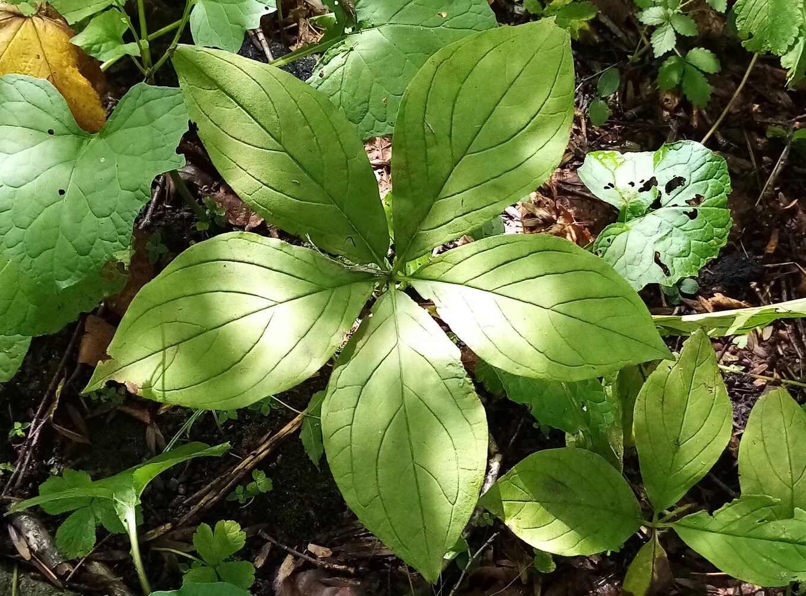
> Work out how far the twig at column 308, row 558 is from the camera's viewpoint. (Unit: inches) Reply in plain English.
It's about 12.7 inches away.
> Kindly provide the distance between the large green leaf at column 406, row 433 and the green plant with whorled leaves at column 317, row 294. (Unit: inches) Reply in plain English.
Somewhere around 2.0 inches.
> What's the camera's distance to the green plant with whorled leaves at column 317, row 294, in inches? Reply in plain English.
It's 9.6 inches away.
